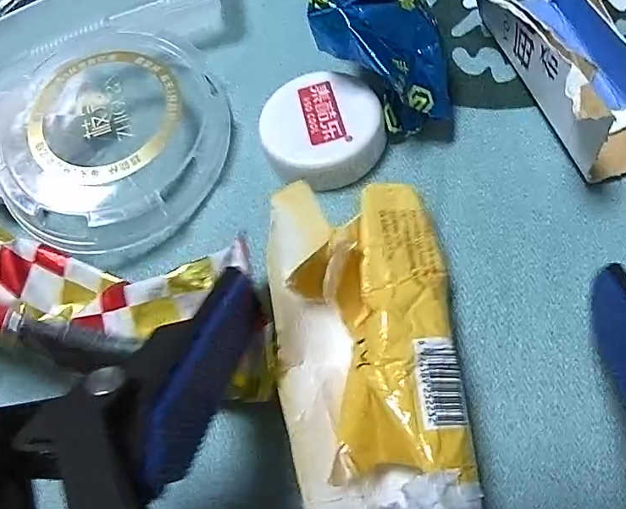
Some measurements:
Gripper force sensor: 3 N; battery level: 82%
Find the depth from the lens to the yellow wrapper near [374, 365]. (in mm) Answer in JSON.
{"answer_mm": 108}

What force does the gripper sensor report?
3 N

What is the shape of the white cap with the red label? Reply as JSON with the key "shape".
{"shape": "round"}

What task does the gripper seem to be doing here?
It seems to be picking up or sorting discarded packaging from a surface.

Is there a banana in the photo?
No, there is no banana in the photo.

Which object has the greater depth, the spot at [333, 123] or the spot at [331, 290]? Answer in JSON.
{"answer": "spot at [333, 123]"}

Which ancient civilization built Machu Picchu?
The Inca

